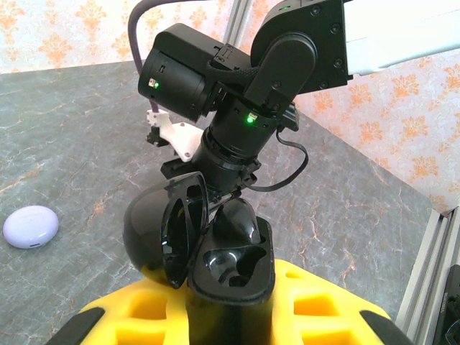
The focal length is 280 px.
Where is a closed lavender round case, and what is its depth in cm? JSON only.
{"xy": [30, 226], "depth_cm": 29.2}
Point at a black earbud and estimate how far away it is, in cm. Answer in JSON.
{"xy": [234, 220], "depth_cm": 8.1}
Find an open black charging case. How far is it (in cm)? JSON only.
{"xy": [231, 267], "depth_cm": 7.5}
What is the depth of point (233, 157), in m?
0.27
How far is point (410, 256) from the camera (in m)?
0.46
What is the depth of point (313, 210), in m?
0.47
